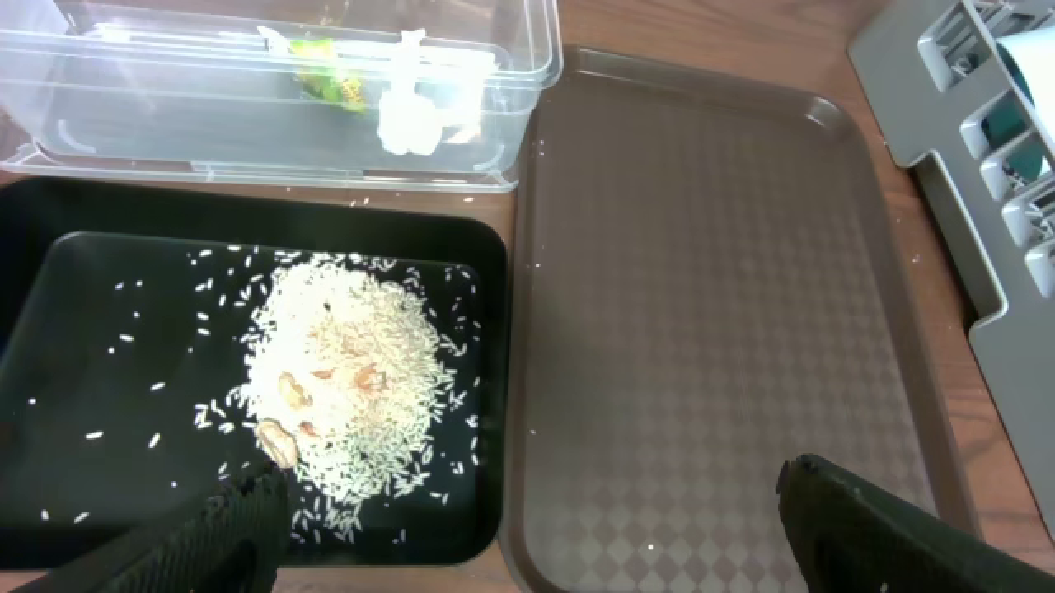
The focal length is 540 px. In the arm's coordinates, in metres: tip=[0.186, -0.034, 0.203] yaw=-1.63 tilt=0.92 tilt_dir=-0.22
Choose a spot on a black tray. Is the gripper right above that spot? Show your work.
Black tray: pixel (93, 236)
Spot straight below the gripper: (444, 531)
Offset right in the picture ~ -0.216 m
Offset up in the picture ~ 0.155 m
Picture right, in the arm's axes = (cos(yaw), sin(yaw)) = (cos(-1.63), sin(-1.63)) = (-0.059, -0.998)
Picture up, in the arm's axes = (-sin(yaw), cos(yaw)) = (0.998, -0.059)
Move = offset right * picture right + offset up * picture up = -0.216 * (-0.059, -0.998) + 0.155 * (0.998, -0.059) = (0.167, 0.206) m
New position = tip + move = (0.186, -0.034) + (0.167, 0.206) = (0.353, 0.172) m
Length of the move = sqrt(0.167**2 + 0.206**2) = 0.265 m
Lined up (within 0.02 m)? 0.265 >= 0.02, so no
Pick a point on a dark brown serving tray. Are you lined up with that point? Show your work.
Dark brown serving tray: pixel (719, 354)
Spot straight below the gripper: (444, 531)
Offset right in the picture ~ 0.175 m
Offset up in the picture ~ 0.112 m
Picture right, in the arm's axes = (cos(yaw), sin(yaw)) = (cos(-1.63), sin(-1.63)) = (-0.059, -0.998)
Picture up, in the arm's axes = (-sin(yaw), cos(yaw)) = (0.998, -0.059)
Move = offset right * picture right + offset up * picture up = 0.175 * (-0.059, -0.998) + 0.112 * (0.998, -0.059) = (0.101, -0.181) m
New position = tip + move = (0.186, -0.034) + (0.101, -0.181) = (0.287, -0.215) m
Length of the move = sqrt(0.101**2 + (-0.181)**2) = 0.207 m
Lined up (within 0.02 m)? 0.207 >= 0.02, so no
